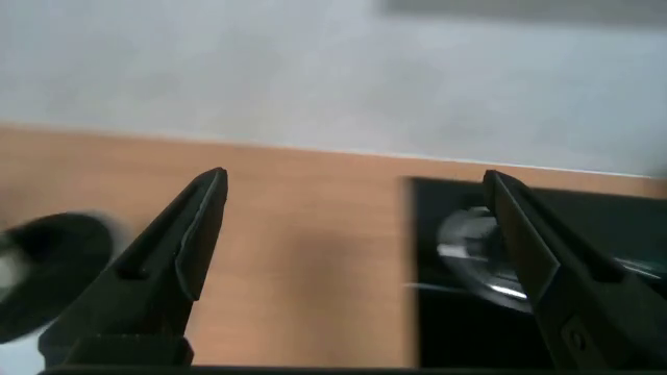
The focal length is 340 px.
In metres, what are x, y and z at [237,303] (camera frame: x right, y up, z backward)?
(-0.152, -0.189, -0.544)

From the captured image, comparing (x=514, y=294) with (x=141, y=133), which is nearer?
(x=514, y=294)

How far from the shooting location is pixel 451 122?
739 mm

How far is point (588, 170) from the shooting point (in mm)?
787

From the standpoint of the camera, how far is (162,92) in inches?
30.42

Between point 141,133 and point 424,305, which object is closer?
point 424,305

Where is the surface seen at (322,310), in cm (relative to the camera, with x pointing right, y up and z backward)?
(-1.5, -19.8, -53.8)

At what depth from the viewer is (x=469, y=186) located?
2.459 ft

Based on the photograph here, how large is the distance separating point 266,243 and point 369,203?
23.1 cm

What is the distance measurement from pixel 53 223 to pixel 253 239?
12.54 inches

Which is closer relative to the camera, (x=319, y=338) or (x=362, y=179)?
(x=319, y=338)

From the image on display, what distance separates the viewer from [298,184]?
0.761m

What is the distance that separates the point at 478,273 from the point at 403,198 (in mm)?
217

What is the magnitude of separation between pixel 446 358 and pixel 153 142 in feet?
2.679

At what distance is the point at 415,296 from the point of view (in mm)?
559

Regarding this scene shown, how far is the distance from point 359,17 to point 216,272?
1.710 ft

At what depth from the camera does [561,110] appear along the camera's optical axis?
0.697 m

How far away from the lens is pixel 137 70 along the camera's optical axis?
2.436ft

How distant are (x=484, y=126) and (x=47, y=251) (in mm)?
764

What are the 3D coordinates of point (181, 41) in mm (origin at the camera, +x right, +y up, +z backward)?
(-305, 294, -687)

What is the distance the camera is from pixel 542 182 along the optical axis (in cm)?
77.1
